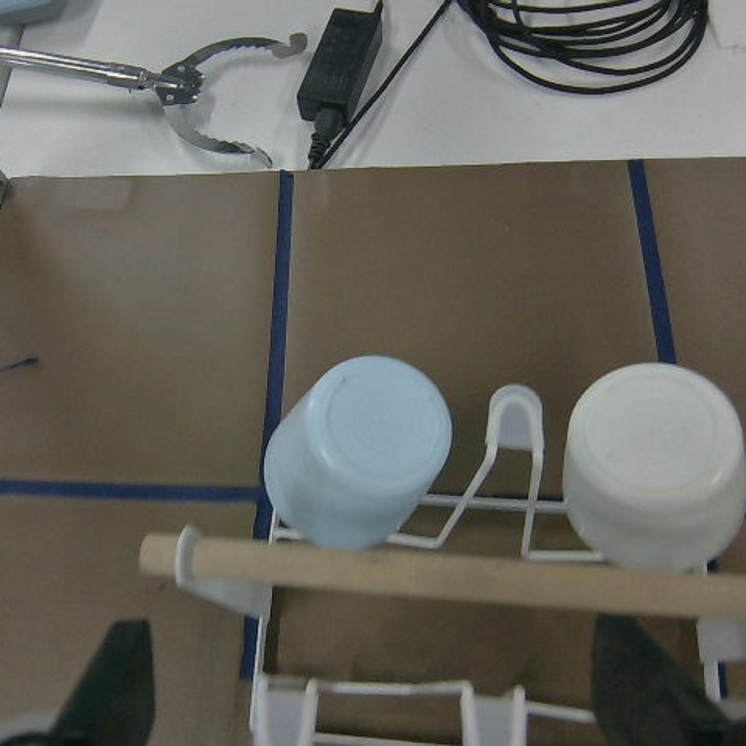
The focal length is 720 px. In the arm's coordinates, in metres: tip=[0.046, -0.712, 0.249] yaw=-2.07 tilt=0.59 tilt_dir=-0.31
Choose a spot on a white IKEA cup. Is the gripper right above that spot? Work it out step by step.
White IKEA cup: at (355, 457)
Going straight down, the gripper lands at: (402, 700)
Error right in the image ≈ -0.007 m
Error up in the image ≈ 0.074 m
Image right, in the arm's axes = (cos(yaw), sin(yaw)) = (cos(-2.07), sin(-2.07)) = (-0.479, -0.878)
Image up, in the arm's axes = (-sin(yaw), cos(yaw)) = (0.878, -0.479)
Move = error right × image right + error up × image up = -0.007 × (-0.479, -0.878) + 0.074 × (0.878, -0.479) = (0.068, -0.029) m
Target = tip + move = (0.046, -0.712) + (0.068, -0.029) = (0.114, -0.741) m
Distance to move = √(0.068² + (-0.029)²) = 0.074 m
Lined up (within 0.02 m)? 0.074 ≥ 0.02, so no
